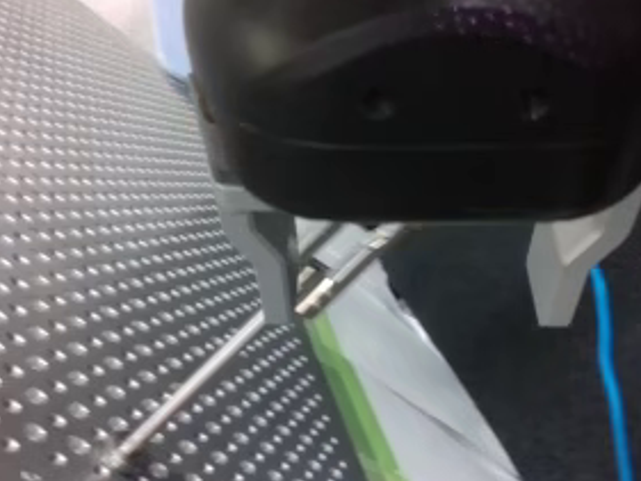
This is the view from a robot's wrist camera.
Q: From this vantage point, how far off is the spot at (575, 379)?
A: Roughly 788 mm
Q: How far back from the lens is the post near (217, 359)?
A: Roughly 285 mm
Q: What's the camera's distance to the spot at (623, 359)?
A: Roughly 763 mm
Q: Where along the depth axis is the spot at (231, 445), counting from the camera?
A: Roughly 371 mm
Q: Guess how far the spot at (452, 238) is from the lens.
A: Roughly 993 mm
